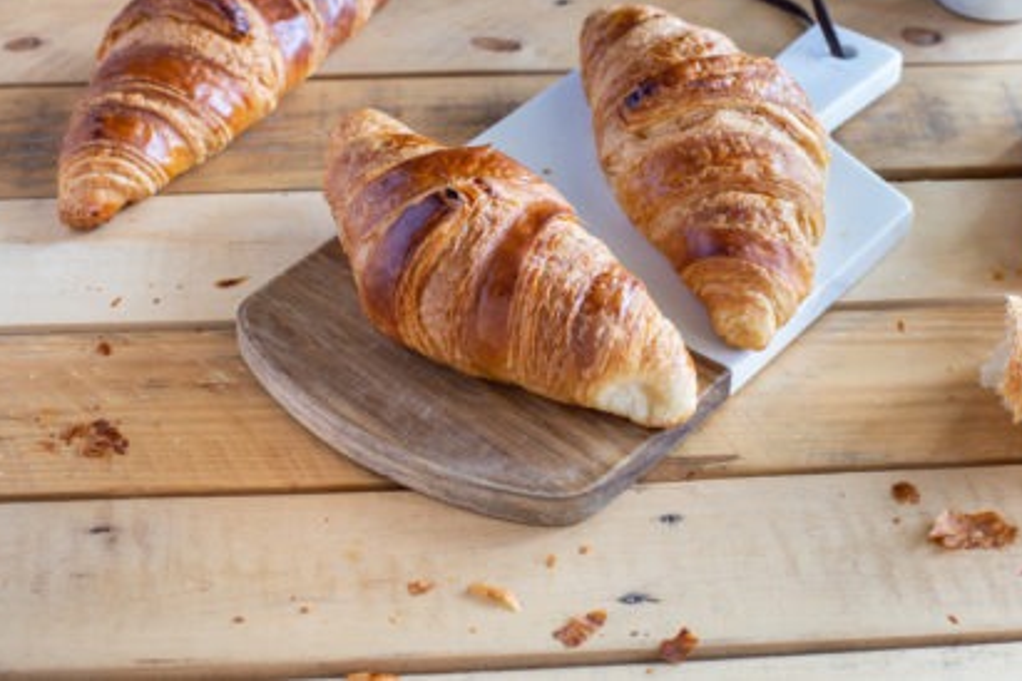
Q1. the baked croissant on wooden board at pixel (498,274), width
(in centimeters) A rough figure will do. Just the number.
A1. 7

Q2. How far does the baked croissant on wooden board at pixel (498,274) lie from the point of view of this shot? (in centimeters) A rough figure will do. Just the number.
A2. 81

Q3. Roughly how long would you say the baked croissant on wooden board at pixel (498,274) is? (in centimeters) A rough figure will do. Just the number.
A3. 15

